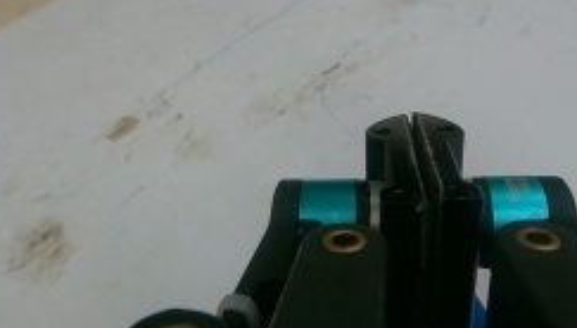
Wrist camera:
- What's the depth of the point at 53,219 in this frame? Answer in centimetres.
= 24.3
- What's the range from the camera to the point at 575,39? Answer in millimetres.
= 225
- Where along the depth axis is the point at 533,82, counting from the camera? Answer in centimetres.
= 21.7
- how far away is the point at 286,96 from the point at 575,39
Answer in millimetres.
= 139
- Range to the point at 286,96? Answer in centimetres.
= 25.0
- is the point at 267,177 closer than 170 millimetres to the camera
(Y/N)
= N
